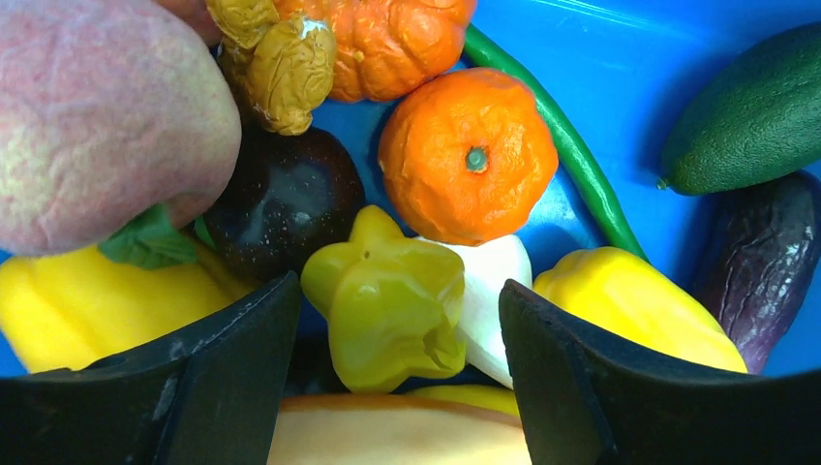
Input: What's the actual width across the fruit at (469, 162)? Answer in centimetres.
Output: about 6.3 centimetres
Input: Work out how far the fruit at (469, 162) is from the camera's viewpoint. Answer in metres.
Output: about 0.149 metres
